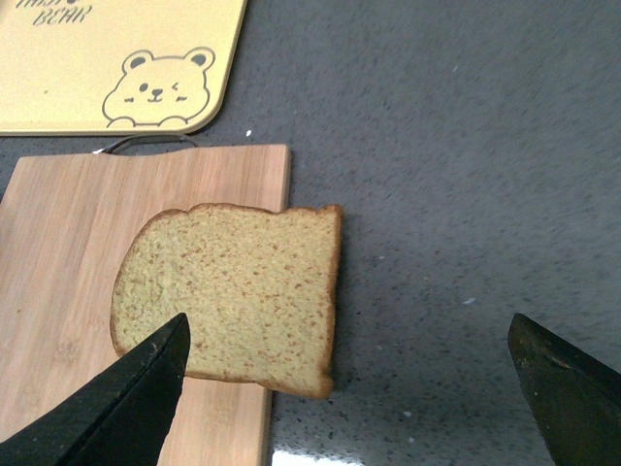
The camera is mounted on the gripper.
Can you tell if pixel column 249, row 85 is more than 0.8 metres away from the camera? no
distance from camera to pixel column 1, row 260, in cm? ~29.6 centimetres
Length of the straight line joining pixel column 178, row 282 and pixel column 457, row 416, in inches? ~7.3 inches
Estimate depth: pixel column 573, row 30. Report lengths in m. ~0.309 metres
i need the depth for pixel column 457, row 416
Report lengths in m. ~0.217 metres
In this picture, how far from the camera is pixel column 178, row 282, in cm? ~24.5 centimetres
